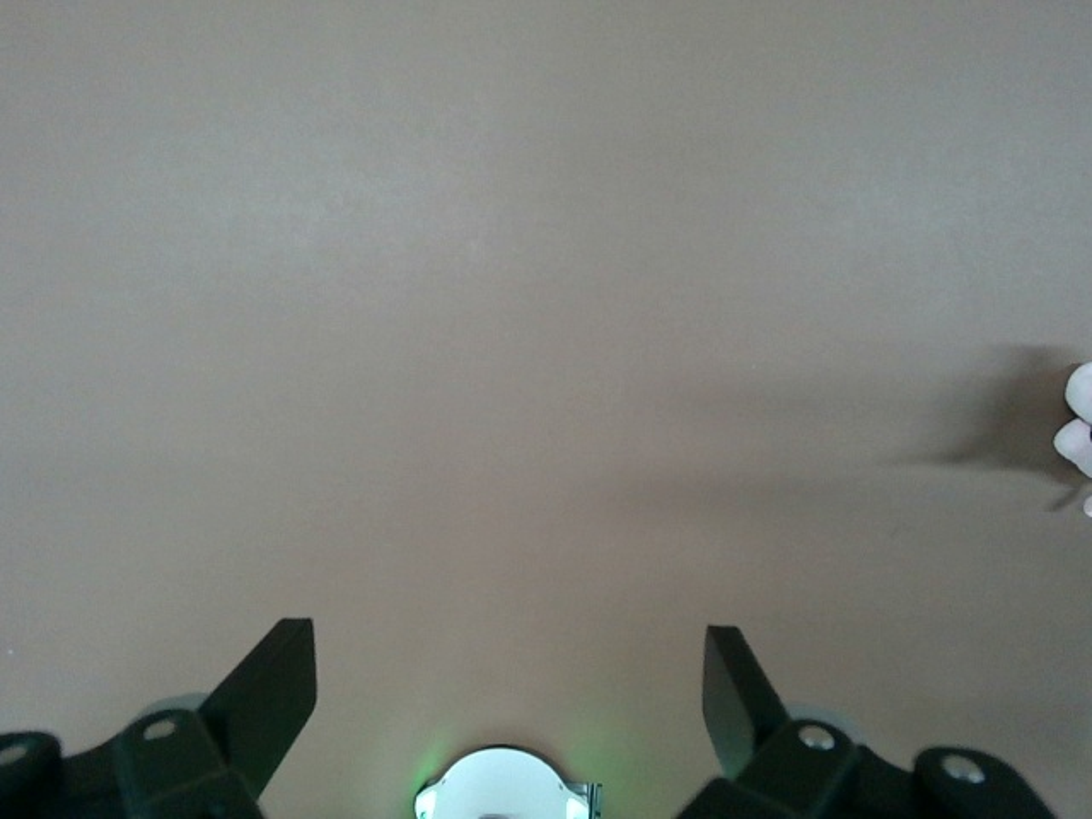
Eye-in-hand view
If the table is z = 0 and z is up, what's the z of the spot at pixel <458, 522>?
roughly 0 inches

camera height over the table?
roughly 24 inches

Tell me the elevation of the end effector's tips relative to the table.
roughly 18 inches

